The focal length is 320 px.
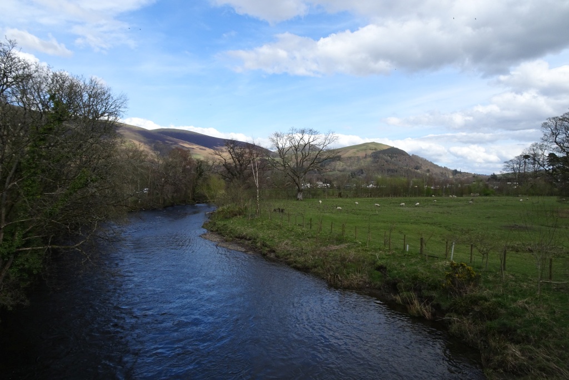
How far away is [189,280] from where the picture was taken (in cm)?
1992

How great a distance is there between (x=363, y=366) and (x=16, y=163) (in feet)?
49.0

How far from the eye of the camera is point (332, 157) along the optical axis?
6812 cm

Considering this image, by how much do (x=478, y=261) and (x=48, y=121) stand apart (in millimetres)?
23060

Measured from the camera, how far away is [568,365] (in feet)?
29.5

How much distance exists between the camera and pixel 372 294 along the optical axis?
17875 millimetres

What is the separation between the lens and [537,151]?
215ft

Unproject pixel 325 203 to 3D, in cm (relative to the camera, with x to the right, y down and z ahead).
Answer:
(711, 242, 5628)

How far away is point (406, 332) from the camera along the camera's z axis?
44.3ft

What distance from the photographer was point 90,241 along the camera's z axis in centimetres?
1570

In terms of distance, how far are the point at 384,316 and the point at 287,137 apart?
194 feet

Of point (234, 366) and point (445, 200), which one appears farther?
point (445, 200)

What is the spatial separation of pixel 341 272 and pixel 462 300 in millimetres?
7285

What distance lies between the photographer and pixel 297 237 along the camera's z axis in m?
27.9

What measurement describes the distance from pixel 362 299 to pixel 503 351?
7014 millimetres

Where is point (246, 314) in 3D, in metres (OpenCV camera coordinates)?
(-1.77, 5.85, 15.26)

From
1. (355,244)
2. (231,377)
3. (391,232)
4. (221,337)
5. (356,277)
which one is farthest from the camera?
(391,232)

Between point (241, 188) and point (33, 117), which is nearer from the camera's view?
point (33, 117)

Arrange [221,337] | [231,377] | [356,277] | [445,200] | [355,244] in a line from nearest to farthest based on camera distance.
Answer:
1. [231,377]
2. [221,337]
3. [356,277]
4. [355,244]
5. [445,200]

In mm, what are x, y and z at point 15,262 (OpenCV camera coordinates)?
(-11035, 2990, 13281)

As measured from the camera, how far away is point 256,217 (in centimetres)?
3819

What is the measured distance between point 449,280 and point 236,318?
1017 cm

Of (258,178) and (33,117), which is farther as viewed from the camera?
(258,178)
